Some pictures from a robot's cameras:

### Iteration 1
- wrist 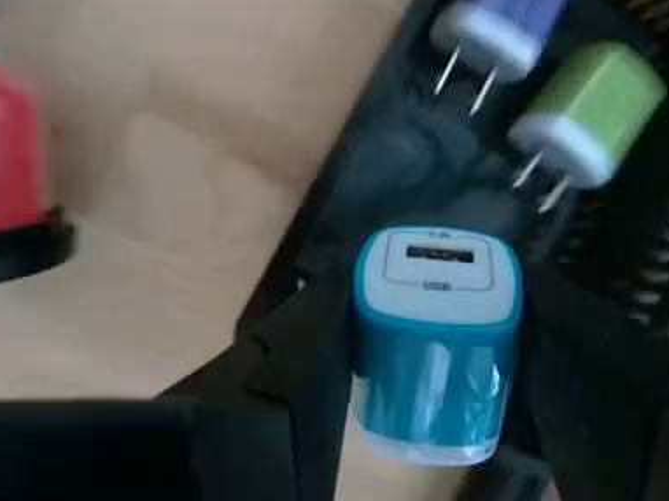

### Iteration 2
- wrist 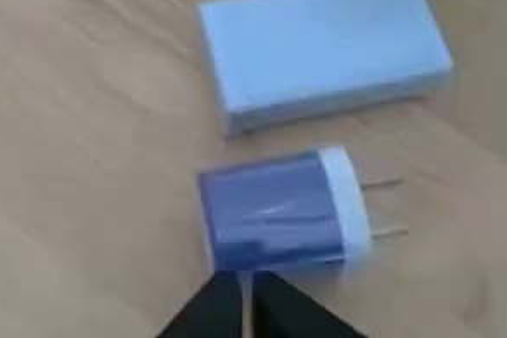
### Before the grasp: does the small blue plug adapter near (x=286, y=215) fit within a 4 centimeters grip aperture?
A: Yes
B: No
A: Yes

